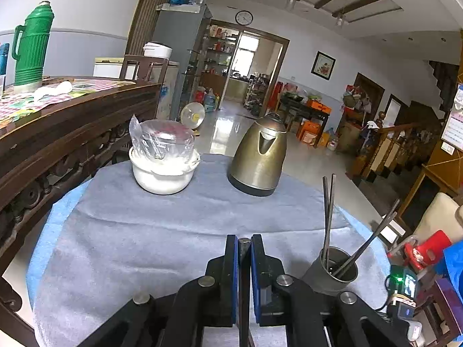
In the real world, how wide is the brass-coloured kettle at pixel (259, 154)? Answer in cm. Looks like 13.9cm.
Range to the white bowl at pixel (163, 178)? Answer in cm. 44.2cm or so.
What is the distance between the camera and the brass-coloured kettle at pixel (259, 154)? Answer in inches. It's about 21.7in away.
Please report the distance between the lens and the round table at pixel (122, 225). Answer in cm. The round table at pixel (122, 225) sits about 36.2cm away.
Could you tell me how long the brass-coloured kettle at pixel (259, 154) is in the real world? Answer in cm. My estimate is 23.2cm.
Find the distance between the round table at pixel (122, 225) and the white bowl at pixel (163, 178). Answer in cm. Just about 14.0cm.
